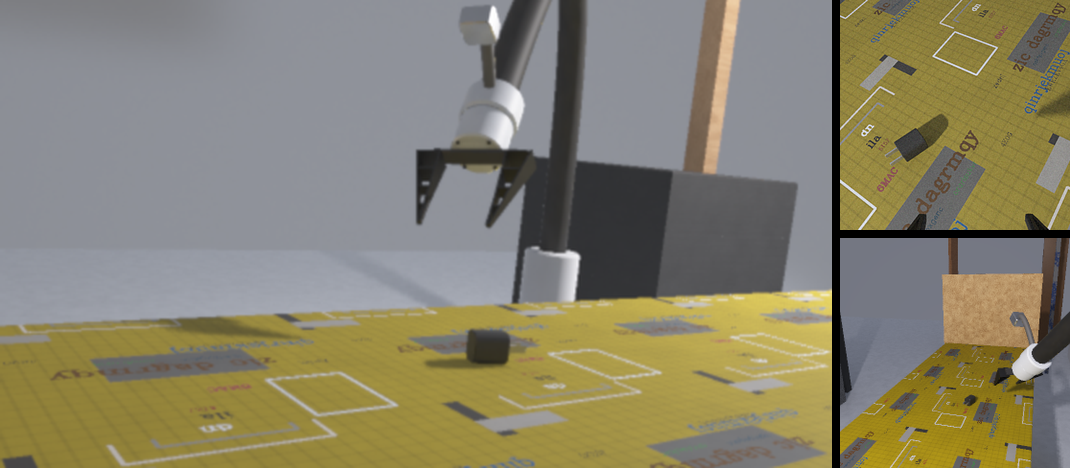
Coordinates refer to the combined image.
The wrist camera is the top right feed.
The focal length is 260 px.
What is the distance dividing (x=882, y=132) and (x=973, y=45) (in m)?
0.19

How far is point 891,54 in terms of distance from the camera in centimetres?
40.9

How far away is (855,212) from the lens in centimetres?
28.7

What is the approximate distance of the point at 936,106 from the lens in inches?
13.73

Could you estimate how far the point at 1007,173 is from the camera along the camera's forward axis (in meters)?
0.29

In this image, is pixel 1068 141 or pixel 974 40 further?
pixel 974 40

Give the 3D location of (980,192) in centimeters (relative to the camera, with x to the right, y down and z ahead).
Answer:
(2.9, 8.6, 28.4)

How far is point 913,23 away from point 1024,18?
7.33 inches

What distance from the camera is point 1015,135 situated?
31.5 centimetres

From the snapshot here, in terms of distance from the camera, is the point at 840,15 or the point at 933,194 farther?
the point at 840,15

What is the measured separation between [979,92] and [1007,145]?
8.7 centimetres

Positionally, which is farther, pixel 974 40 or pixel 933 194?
pixel 974 40

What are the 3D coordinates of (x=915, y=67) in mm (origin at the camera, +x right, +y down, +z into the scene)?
(-59, -71, 389)

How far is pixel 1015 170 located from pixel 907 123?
0.15 m

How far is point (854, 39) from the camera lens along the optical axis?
438 millimetres

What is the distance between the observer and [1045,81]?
0.35m

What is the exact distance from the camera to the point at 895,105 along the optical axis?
357mm

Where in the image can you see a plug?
(909, 146)
